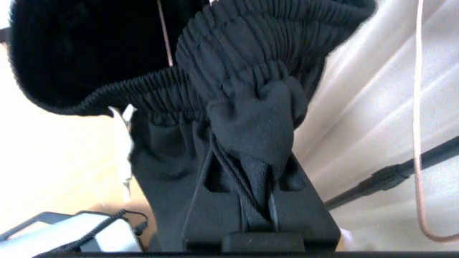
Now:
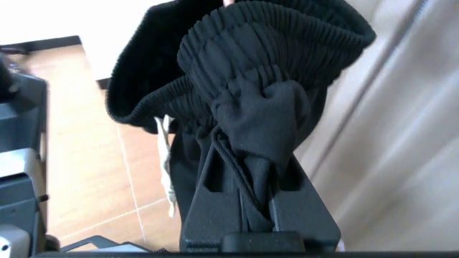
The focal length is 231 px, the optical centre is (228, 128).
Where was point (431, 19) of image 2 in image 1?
out of view
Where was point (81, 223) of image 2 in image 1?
[22, 203]
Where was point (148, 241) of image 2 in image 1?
[107, 205]
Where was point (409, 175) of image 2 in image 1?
[347, 104]
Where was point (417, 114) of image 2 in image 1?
[357, 43]
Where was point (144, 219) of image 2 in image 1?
[97, 184]
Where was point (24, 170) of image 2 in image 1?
out of view
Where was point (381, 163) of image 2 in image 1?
[324, 95]
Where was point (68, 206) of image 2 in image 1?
out of view
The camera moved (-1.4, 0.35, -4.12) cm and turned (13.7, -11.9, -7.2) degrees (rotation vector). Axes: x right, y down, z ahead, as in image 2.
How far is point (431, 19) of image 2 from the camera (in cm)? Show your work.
Match in image 1: out of view, so can't triangulate
Estimated depth ≈ 48.0 cm
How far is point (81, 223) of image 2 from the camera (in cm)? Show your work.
Match in image 1: (22, 203)
Lens distortion: too large to triangulate
Estimated depth ≈ 100.9 cm
